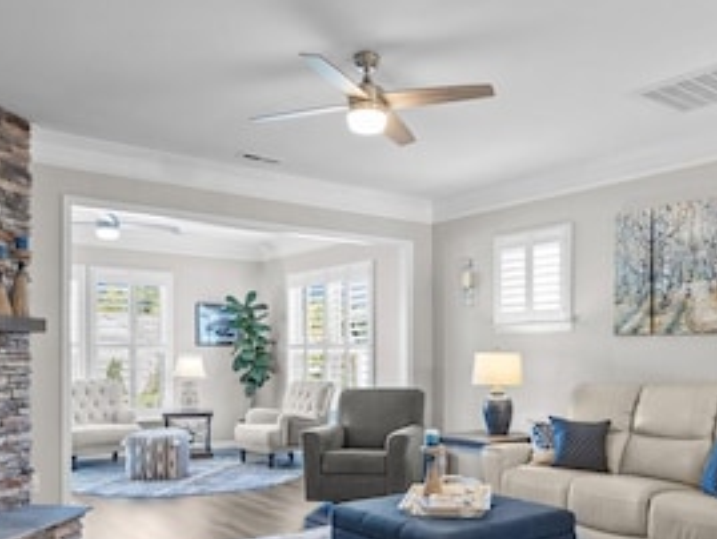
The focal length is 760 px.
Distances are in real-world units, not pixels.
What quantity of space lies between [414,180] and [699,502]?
145 inches

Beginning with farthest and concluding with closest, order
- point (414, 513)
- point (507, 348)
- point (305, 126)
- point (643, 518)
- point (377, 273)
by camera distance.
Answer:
point (377, 273)
point (507, 348)
point (305, 126)
point (643, 518)
point (414, 513)

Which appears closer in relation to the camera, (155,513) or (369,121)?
(369,121)

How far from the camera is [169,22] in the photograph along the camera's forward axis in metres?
3.66

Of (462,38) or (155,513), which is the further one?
(155,513)

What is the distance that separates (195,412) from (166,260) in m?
2.09

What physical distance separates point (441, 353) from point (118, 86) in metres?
3.97

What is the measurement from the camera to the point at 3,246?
4822 millimetres

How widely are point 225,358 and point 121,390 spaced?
5.22ft

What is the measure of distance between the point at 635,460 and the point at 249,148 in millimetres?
3486

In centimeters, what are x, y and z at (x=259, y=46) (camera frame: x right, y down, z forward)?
(-45, -104, 386)

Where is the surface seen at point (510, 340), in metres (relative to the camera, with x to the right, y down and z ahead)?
(1.35, 0.64, 6.54)

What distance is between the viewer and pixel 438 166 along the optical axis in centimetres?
614

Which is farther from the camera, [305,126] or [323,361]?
[323,361]

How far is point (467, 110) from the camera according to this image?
15.5 feet

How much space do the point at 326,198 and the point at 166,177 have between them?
146 centimetres

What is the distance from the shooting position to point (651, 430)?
477 centimetres

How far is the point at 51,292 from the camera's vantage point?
17.6 feet

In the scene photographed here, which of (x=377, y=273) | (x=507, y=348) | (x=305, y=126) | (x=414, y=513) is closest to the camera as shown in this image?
(x=414, y=513)

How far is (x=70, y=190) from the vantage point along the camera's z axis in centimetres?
558

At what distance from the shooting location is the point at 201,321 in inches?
397

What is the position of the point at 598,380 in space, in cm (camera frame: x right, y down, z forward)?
(187, 87, 568)

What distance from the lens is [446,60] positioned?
394cm
